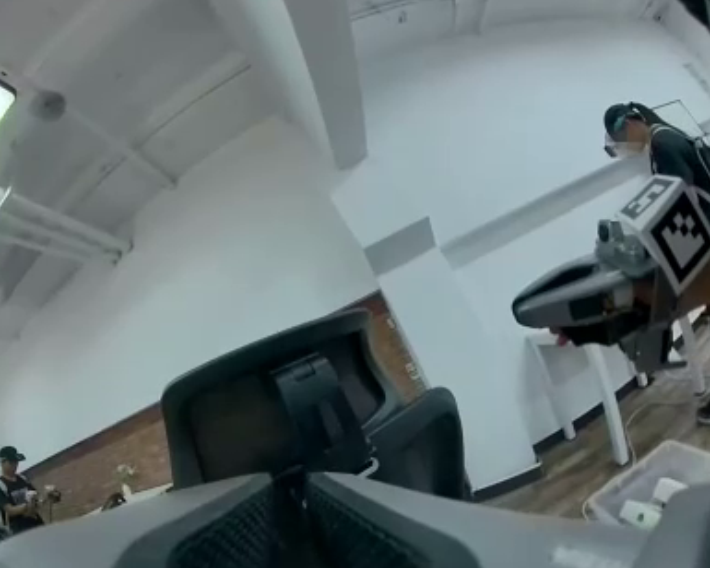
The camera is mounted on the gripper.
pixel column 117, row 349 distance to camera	1.67 meters
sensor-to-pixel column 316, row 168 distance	1.82 meters
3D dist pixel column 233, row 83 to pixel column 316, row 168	0.82 meters
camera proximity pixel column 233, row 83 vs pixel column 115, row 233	Pixel column 233, row 83
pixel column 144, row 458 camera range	1.60 meters
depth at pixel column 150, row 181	1.79 meters
